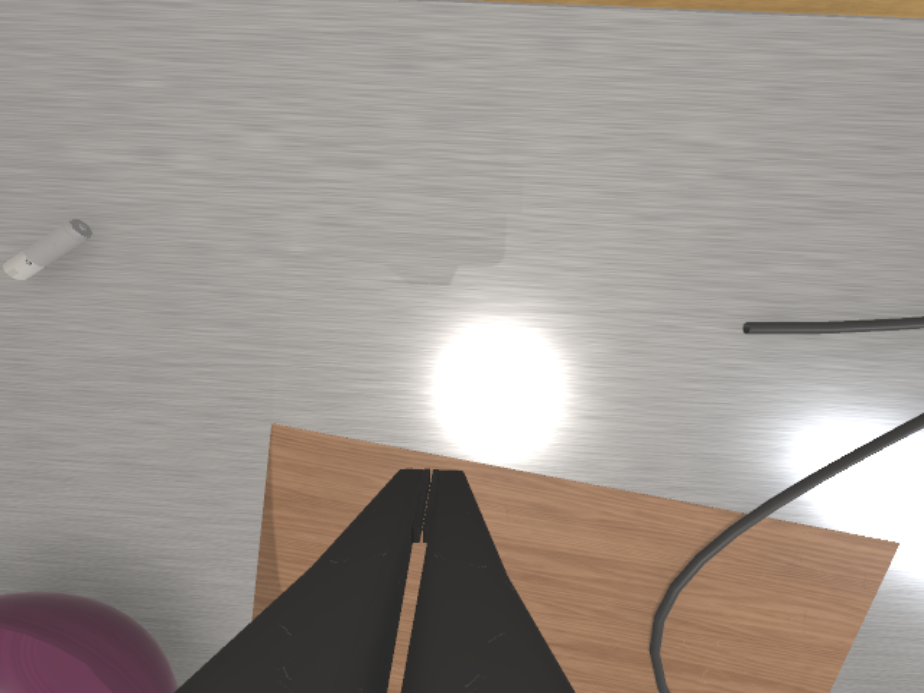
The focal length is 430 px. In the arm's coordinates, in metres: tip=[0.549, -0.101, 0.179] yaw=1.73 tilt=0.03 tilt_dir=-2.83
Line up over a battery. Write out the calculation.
Battery: at (48, 249)
Spot straight below the gripper: (452, 367)
Error right in the picture ≈ -0.197 m
Error up in the picture ≈ 0.058 m
Picture right, in the arm's axes = (cos(yaw), sin(yaw)) = (cos(1.73), sin(1.73)) = (-0.159, 0.987)
Picture up, in the arm's axes = (-sin(yaw), cos(yaw)) = (-0.987, -0.159)
Move = error right × picture right + error up × picture up = -0.197 × (-0.159, 0.987) + 0.058 × (-0.987, -0.159) = (-0.026, -0.204) m
Target = tip + move = (0.549, -0.101) + (-0.026, -0.204) = (0.523, -0.305) m
Length of the move = √((-0.026)² + (-0.204)²) = 0.206 m
Lined up before the move (within 0.02 m)? 0.206 ≥ 0.02, so no
